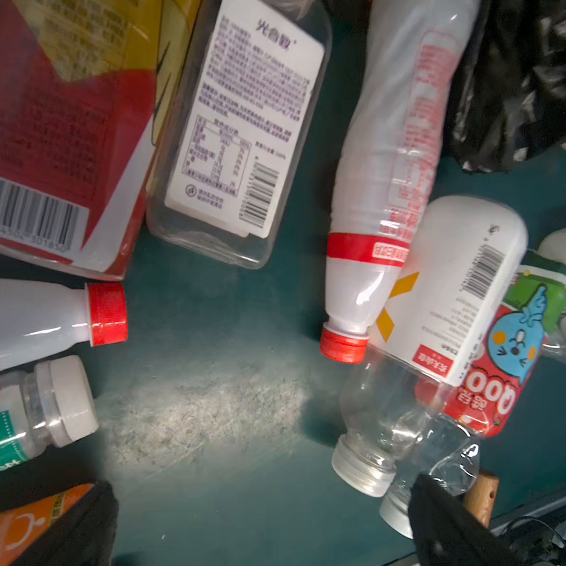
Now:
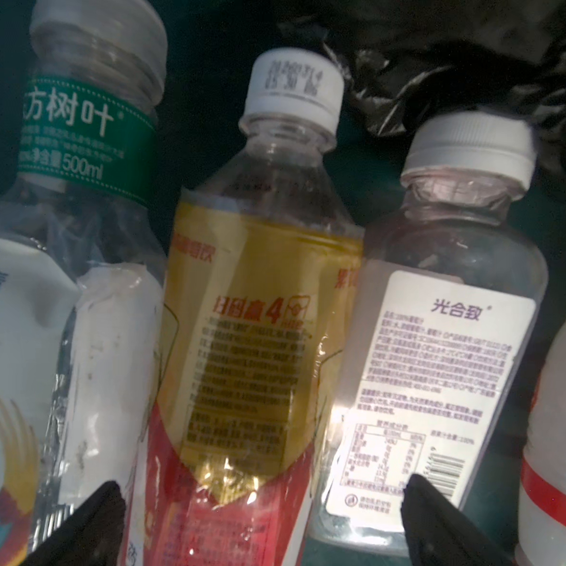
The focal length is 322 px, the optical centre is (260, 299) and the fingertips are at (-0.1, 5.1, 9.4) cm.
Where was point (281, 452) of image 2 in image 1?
[124, 48]
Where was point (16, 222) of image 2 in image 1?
out of view
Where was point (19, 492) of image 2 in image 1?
out of view
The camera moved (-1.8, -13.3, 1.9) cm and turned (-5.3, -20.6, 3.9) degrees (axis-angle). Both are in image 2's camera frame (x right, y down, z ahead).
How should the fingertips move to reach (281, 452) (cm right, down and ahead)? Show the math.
Same point in image 1: (124, 48)
Lens distortion: small
Without the rotation = (124, 48) rotated by (5.3, 20.6, -3.9) degrees = (225, 29)
Shift in y = 29 - 452 = -423 px
Pixels from centre = 29 - 299 = -270 px
Depth = (focal length * move down - pixels from centre * move ahead) / shift = (322 * (-13.3) - (-270) * 1.9) / (-423) = (-4282.6 - (-513)) / (-423) = -3769.6 / (-423) = 8.9 cm
Right of the camera ≈ 0.6 cm
Down from the camera ≈ 3.9 cm
Offset = (right, down, depth) - fingertips = (0.6, 3.9, 8.9) - (-0.1, 5.1, 9.4) = (0.7, -1.2, -0.5) cm
Would closing now pinch that exact spot? maybe
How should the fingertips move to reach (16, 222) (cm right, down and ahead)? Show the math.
Same point in image 1: out of view, so can't triangulate
Depth ≈ 9.7 cm
Right of the camera = (x - centre x) * depth / focal length = (16 - 260) * 9.7 / 322 = -7.4 cm
Down from the camera = (y - centre y) * depth / focal length = (222 - 299) * 9.7 / 322 = -2.3 cm
Offset = (right, down, depth) - fingertips = (-7.4, -2.3, 9.7) - (-0.1, 5.1, 9.4) = (-7.3, -7.4, 0.3) cm
Would closing now pinch that exact spot? no
